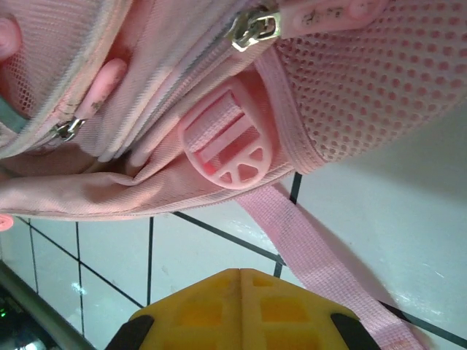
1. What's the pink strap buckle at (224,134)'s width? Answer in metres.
0.033m
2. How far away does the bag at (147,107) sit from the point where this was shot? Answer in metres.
0.109m
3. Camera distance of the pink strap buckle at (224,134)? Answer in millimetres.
107mm
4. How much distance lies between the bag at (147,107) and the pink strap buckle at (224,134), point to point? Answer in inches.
1.2in
